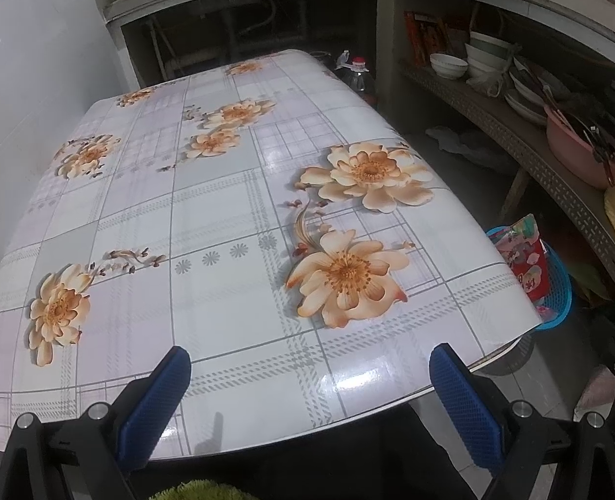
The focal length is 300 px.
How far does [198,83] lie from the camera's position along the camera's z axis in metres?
0.545

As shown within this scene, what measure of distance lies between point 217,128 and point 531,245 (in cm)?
55.9

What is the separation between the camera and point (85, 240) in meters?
0.267

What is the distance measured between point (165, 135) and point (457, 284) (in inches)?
16.82

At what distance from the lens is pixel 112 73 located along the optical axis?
2.577ft

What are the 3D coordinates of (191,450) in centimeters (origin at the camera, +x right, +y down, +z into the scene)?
(-7.3, 12.2, 14.4)

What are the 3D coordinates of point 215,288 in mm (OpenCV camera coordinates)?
(-70, 29, 218)

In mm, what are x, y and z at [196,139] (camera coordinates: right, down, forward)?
(-150, -150, 368)

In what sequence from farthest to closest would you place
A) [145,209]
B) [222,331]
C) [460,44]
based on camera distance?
[460,44]
[145,209]
[222,331]

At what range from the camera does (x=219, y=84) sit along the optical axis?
20.32 inches

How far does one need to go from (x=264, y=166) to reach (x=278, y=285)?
15.1 cm

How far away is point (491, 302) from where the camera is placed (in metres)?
0.188

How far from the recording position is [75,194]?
32.7 cm

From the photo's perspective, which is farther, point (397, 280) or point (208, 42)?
point (208, 42)

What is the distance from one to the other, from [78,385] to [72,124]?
0.684 m

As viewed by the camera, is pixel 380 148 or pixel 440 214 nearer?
pixel 440 214

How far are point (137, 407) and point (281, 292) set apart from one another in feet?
0.496

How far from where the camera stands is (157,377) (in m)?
0.081

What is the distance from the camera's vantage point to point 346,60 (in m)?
1.124

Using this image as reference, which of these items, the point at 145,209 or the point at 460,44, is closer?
the point at 145,209

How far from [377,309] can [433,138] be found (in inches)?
47.12

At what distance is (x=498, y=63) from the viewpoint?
634mm

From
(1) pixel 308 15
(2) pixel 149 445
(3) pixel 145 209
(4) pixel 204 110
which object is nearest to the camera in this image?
(2) pixel 149 445
